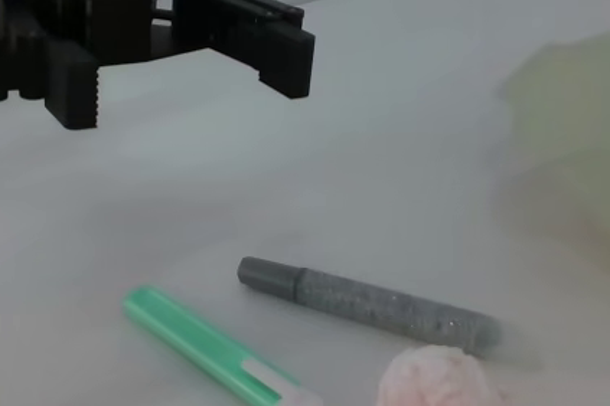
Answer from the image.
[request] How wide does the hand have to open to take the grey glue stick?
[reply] 0.6 in.
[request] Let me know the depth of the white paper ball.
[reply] 11.1 in.
